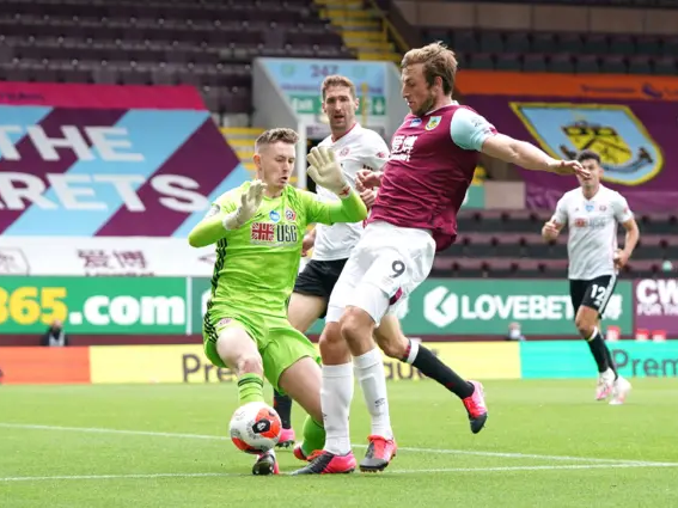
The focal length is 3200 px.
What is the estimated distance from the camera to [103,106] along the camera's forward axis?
6431 centimetres

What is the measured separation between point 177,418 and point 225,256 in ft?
32.5

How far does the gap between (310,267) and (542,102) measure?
4924 centimetres

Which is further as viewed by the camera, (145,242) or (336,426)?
(145,242)

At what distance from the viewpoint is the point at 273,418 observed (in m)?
15.8

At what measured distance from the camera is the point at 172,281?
51.1 metres

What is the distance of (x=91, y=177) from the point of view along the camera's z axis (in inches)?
2427

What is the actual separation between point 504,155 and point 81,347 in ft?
103

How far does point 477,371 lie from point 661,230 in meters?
16.4

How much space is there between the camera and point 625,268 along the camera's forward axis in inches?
2382

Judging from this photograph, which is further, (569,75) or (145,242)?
(569,75)

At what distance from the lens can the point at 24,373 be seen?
4525 cm

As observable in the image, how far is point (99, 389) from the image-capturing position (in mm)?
40747

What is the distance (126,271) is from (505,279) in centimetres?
669

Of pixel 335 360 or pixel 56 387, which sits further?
pixel 56 387

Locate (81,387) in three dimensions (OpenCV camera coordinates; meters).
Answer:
(-3.34, 1.74, 41.59)

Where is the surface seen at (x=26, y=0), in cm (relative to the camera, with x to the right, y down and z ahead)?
(-656, -533, 6718)

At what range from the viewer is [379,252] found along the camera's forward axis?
1652 centimetres

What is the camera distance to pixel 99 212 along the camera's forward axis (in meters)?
60.4

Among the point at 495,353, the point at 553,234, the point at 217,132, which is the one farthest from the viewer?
the point at 217,132

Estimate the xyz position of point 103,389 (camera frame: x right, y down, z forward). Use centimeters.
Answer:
(-300, 172, 4075)

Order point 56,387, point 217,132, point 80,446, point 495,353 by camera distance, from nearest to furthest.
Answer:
point 80,446
point 56,387
point 495,353
point 217,132

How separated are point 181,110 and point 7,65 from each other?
3668mm
